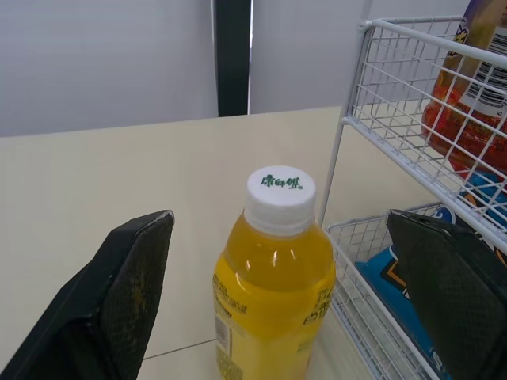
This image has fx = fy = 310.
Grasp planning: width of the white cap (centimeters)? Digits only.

2.6

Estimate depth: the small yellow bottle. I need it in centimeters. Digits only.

13.1

